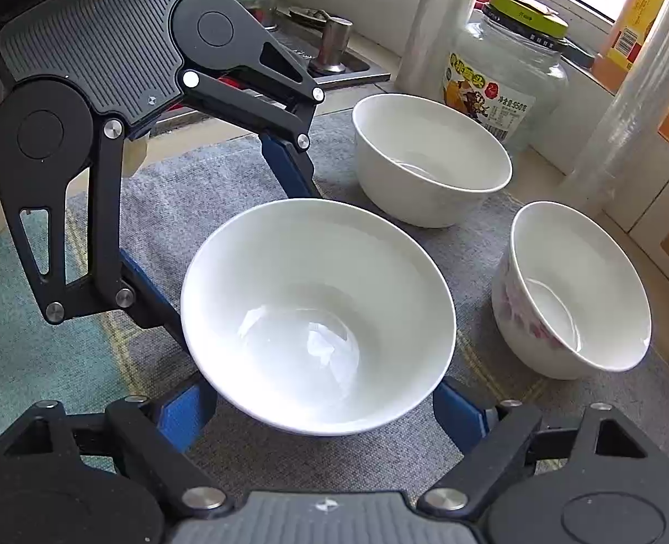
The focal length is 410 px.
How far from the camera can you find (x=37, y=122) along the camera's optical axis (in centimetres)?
10.6

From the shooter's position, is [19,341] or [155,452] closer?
[155,452]

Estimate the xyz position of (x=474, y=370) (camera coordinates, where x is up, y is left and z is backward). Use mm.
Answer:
(-53, -77, -210)

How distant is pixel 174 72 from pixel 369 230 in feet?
0.345

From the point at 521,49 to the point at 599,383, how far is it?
260mm

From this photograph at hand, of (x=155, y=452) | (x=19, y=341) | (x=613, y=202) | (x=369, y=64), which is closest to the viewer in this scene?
(x=155, y=452)

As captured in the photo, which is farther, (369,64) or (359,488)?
(369,64)

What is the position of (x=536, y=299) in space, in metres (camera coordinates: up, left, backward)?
(-0.017, -0.131, -0.242)

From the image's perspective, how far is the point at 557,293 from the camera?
246 millimetres

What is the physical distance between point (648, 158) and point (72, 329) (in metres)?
0.468

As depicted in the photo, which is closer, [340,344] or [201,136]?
[340,344]

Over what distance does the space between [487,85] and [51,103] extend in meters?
0.306

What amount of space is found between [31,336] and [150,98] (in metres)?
0.137

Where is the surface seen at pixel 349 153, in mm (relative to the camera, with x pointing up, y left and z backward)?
(91, -11, -308)

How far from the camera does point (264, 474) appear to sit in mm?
158

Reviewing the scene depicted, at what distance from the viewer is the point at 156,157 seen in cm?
26.7

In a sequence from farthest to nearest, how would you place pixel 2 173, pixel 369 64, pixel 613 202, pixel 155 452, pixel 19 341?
pixel 369 64 → pixel 613 202 → pixel 19 341 → pixel 2 173 → pixel 155 452

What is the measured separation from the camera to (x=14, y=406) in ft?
0.474

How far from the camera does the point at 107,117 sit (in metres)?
0.126

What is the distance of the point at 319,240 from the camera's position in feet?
0.589

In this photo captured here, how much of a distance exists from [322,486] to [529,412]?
0.107 metres

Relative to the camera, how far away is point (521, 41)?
0.886 feet

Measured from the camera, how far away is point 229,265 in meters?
0.161
